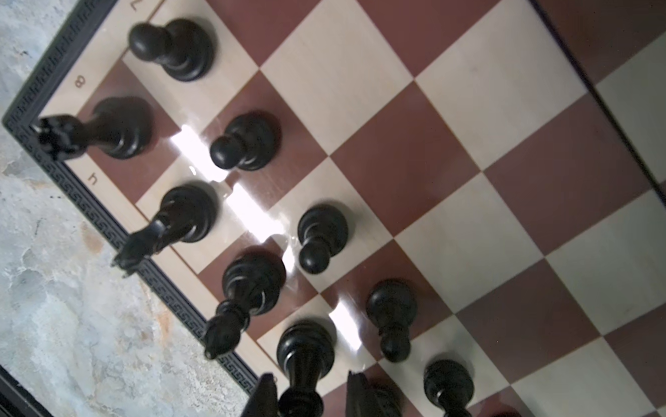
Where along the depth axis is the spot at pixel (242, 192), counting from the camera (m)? approx. 0.107 m
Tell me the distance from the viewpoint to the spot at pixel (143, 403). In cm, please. approx. 16.0 cm
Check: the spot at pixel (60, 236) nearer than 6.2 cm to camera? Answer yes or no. no
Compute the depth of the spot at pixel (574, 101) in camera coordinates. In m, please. approx. 0.092 m
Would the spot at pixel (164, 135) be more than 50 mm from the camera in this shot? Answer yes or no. yes
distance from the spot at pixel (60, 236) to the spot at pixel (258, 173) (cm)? approx. 10.2 cm
